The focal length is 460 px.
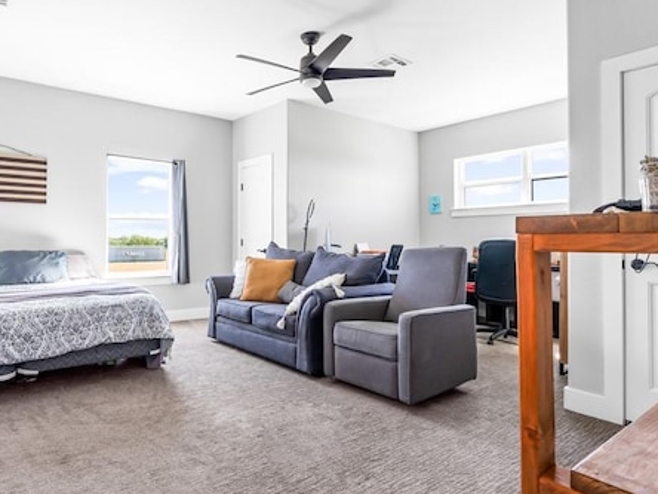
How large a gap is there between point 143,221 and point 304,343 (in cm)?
338

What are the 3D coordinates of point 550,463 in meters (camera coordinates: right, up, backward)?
(0.39, -0.39, -0.89)

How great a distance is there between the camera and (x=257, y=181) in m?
6.05

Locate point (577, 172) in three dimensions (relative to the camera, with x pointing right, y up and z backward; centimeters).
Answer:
(153, 47, -309)

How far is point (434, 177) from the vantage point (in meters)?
7.25

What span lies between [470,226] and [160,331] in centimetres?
469

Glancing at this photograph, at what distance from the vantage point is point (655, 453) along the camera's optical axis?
0.89 m

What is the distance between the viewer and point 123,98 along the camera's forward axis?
5390 millimetres

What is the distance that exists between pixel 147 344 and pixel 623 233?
337cm

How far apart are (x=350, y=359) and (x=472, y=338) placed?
842mm

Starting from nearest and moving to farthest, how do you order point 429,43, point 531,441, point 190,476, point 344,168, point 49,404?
point 531,441 → point 190,476 → point 49,404 → point 429,43 → point 344,168

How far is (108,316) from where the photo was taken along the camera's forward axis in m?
3.25

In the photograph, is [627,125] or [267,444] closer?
[267,444]

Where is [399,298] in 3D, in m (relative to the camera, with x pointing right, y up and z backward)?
(0.52, -0.39, -3.62)

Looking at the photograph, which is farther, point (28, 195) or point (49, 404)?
point (28, 195)

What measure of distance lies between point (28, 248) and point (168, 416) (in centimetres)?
325

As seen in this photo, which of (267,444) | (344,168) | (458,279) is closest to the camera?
(267,444)

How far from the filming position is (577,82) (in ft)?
10.2

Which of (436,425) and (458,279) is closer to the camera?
(436,425)

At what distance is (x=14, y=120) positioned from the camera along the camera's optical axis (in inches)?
182

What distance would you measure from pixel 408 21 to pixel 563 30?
132 centimetres

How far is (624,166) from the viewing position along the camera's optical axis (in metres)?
2.92

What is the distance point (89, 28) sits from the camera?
3.58 meters
